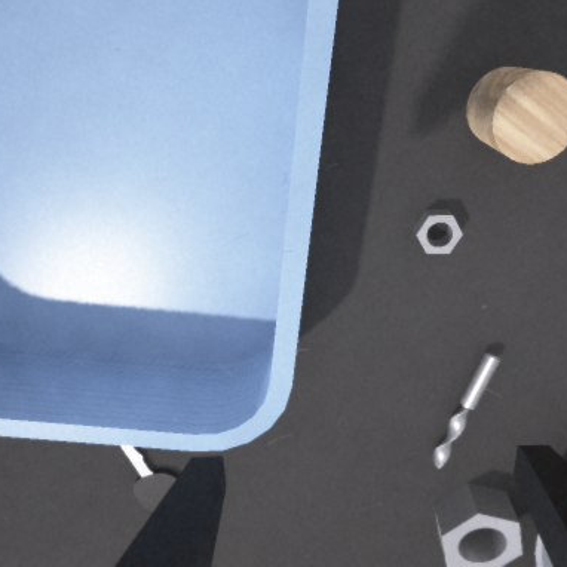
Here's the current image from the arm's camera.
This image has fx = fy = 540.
In the wrist-mounted camera's picture, how far above or below the tool's aim does the nut @ 443,242 appear? In centimetres, please. -> Looking through the wrist camera, the vertical separation between the gripper's forward line and the nut @ 443,242 is 1.5 cm up.
If the end effector should aim straight at the bin @ 134,212, what in-plane move is needed? In centimetres, please. -> To aim the arm at the bin @ 134,212, jog it 8.3 cm to the left and 2.8 cm up.
Camera view: the nut @ 474,514 left or right of the gripper? -> To grasp the nut @ 474,514, the jaws have to slide right.
Does the key @ 149,480 lie left or right of the jaws? -> The side of the gripper that the key @ 149,480 is on is the left.
